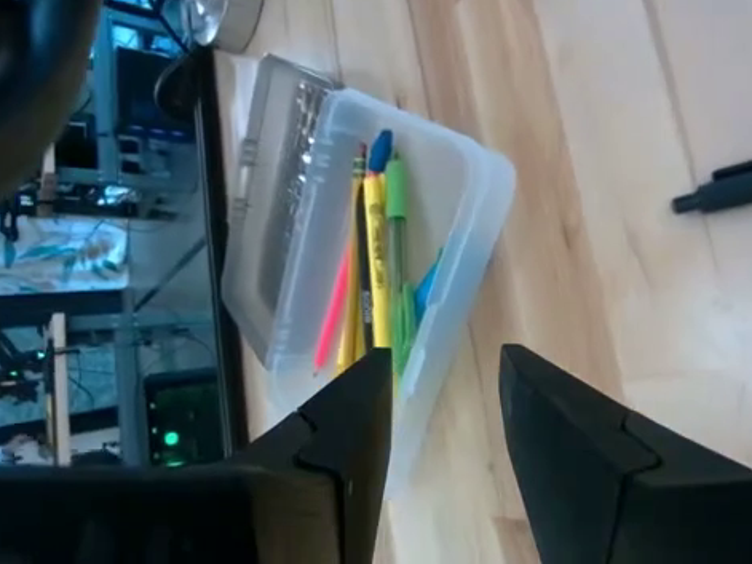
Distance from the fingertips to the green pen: 6 inches.
